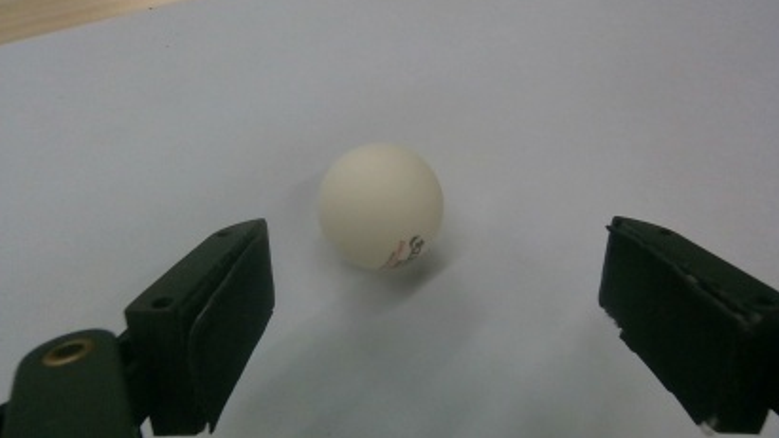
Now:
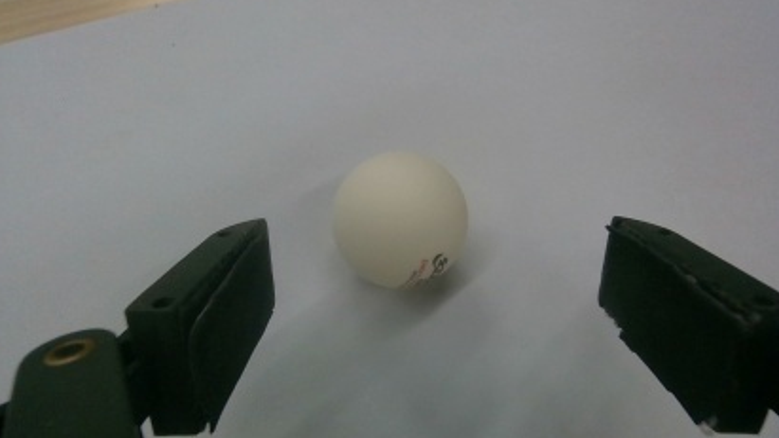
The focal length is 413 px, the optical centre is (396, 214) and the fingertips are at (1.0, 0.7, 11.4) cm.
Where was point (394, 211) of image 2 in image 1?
[374, 198]
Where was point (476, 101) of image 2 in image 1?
[461, 101]
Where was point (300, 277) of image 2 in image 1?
[290, 266]
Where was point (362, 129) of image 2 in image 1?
[350, 127]
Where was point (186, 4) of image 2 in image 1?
[180, 7]
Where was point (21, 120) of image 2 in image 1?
[20, 117]
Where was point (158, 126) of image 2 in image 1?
[153, 123]
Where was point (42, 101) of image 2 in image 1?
[40, 99]
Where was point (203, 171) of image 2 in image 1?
[199, 168]
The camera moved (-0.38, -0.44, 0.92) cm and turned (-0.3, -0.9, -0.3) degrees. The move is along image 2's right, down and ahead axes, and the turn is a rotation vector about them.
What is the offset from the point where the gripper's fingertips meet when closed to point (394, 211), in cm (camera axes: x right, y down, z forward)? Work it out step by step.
In image 1: (374, 198)
Lens distortion: small
With the camera's turn undone = (374, 198) rotated by (0.3, 0.9, 0.3) degrees = (381, 196)
Disparity in y = 196 - 211 = -15 px
Pixels from centre = 196 - 214 = -18 px
Depth = (focal length * move down - pixels from centre * move ahead) / disparity = (413 * (-0.44) - (-18) * 0.92) / (-15) = (-181.72 - (-16.56)) / (-15) = -165.16 / (-15) = 11.0 cm
Right of the camera = (x - centre x) * depth / focal length = (394 - 396) * 11.0 / 413 = -0.1 cm
Down from the camera = (y - centre y) * depth / focal length = (211 - 214) * 11.0 / 413 = -0.1 cm
Offset = (right, down, depth) - fingertips = (-0.1, -0.1, 11.0) - (1.0, 0.7, 11.4) = (-1.1, -0.8, -0.4) cm
Between the fingers? yes
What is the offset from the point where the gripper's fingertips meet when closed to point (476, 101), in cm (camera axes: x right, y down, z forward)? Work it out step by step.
In image 1: (461, 101)
Lens distortion: small
With the camera's turn undone = (461, 101) rotated by (0.3, 0.9, 0.3) degrees = (468, 99)
Disparity in x = 468 - 476 = -8 px, too small to triangulate
Estimated depth ≈ 18.5 cm
Right of the camera = (x - centre x) * depth / focal length = (476 - 396) * 18.5 / 413 = 3.6 cm
Down from the camera = (y - centre y) * depth / focal length = (101 - 214) * 18.5 / 413 = -5.1 cm
Offset = (right, down, depth) - fingertips = (3.6, -5.1, 18.5) - (1.0, 0.7, 11.4) = (2.6, -5.8, 7.1) cm
Between the fingers? no
